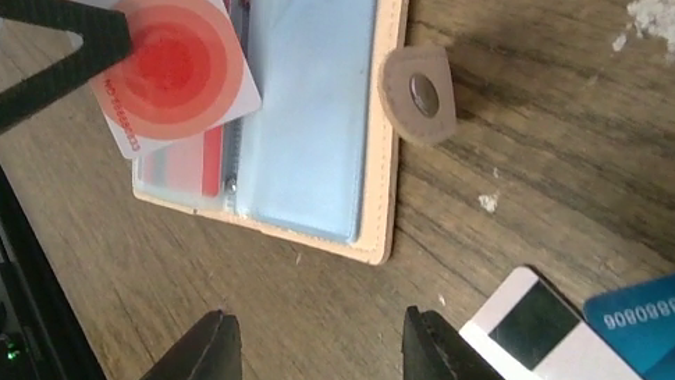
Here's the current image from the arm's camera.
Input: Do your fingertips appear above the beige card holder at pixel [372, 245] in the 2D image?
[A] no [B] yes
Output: A
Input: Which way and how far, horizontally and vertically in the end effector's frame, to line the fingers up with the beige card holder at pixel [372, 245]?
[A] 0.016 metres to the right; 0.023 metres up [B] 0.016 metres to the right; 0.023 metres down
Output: B
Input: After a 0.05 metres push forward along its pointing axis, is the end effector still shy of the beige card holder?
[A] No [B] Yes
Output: B
